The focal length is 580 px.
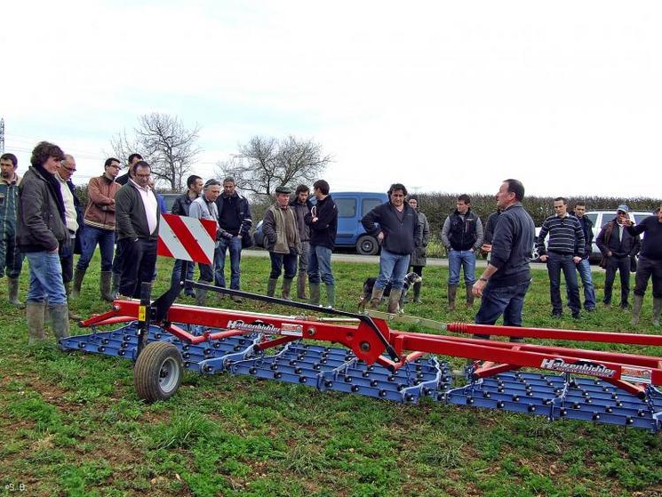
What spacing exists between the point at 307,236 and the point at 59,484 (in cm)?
679

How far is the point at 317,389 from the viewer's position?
504 centimetres

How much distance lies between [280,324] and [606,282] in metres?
8.41

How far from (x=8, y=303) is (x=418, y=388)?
6.20 meters

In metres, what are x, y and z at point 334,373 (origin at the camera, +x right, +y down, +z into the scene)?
(0.03, 1.09, 5.04)

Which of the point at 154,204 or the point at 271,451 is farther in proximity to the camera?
the point at 154,204

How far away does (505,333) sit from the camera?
5059 mm

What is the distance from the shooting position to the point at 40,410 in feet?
14.0

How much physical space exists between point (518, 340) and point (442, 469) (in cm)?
327

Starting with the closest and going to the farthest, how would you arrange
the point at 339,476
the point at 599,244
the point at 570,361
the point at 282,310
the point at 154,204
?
1. the point at 339,476
2. the point at 570,361
3. the point at 154,204
4. the point at 282,310
5. the point at 599,244

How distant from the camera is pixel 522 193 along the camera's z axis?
19.5 ft

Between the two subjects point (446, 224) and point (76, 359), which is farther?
point (446, 224)

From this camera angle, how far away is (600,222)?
57.8 feet

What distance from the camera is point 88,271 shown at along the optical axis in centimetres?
1215

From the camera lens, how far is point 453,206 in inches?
891

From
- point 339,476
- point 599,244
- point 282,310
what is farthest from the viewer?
point 599,244

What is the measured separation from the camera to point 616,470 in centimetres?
392

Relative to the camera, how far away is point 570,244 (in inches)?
381

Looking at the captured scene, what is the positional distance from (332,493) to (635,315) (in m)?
7.69

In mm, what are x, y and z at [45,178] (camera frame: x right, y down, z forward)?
(-2850, -701, 5777)

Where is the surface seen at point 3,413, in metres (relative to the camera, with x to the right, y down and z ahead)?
(-2.41, 1.22, 4.26)

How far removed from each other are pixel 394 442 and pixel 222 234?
19.5ft

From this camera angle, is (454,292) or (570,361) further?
(454,292)
